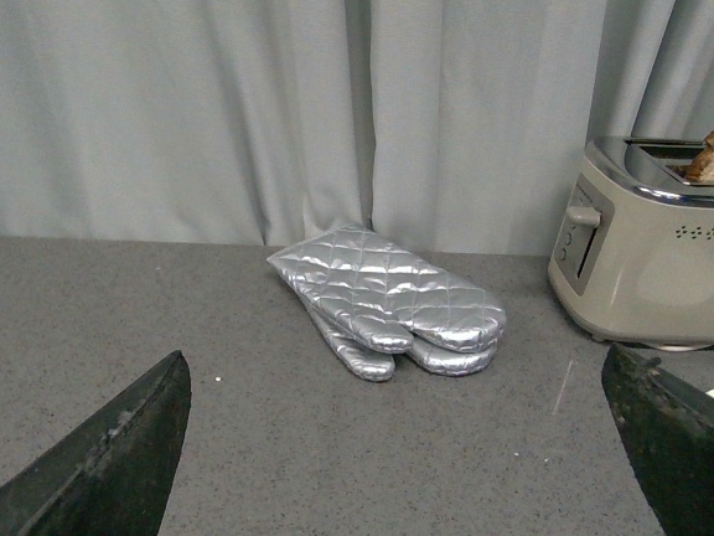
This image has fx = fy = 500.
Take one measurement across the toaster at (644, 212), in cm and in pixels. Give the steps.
Real span ≈ 22.4 cm
Opposite edges: (644, 139), (644, 343)
Span in the image = 343 − 139 = 204 px
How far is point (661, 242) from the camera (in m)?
0.45
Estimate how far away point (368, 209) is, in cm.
67.1
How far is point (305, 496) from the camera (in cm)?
37.5
